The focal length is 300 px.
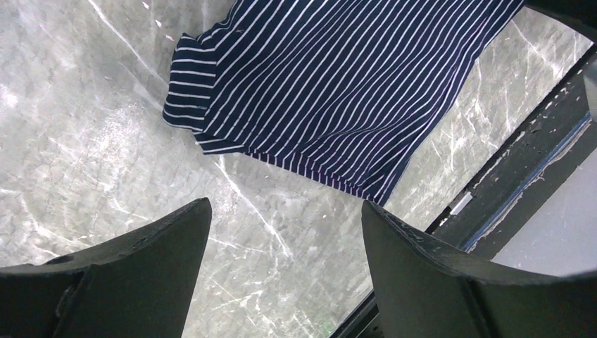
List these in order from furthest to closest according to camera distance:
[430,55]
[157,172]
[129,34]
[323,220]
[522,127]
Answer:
1. [522,127]
2. [323,220]
3. [430,55]
4. [157,172]
5. [129,34]

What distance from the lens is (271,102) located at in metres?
0.20

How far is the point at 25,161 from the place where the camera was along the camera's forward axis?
18.0 cm

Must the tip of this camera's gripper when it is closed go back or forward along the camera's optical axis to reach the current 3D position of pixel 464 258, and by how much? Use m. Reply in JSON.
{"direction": "back", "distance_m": 0.069}

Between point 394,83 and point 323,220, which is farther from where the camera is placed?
point 323,220

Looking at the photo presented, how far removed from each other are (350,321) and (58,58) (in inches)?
13.76

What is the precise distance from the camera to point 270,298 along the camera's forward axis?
28.8 cm

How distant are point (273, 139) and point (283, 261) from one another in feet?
0.40

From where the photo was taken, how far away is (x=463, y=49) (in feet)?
0.79

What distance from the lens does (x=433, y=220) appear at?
1.054 feet

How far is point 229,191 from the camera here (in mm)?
231

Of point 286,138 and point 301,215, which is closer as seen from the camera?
point 286,138

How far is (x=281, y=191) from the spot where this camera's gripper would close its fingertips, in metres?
0.10

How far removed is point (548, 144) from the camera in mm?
331

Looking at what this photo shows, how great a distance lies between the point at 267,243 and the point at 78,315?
20.4 centimetres

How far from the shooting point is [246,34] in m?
0.18

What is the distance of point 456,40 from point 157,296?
0.853 feet

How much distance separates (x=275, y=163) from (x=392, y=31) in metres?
0.13

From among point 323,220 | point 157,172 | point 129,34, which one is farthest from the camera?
point 323,220

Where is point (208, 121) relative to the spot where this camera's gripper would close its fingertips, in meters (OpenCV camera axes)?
(-0.050, -0.049, 0.042)

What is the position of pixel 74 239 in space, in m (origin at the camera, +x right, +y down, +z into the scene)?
(-0.154, 0.047, 0.207)

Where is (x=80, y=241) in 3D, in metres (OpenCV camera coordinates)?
(-0.151, 0.049, 0.209)

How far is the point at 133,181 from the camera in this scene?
20.5 cm

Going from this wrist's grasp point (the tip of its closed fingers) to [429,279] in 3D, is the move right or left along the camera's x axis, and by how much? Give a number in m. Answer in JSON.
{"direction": "right", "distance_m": 0.038}

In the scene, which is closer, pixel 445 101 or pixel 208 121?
pixel 208 121

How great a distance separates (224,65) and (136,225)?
13.1cm

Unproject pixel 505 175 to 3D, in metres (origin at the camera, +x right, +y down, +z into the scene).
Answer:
(0.228, 0.005, 0.329)
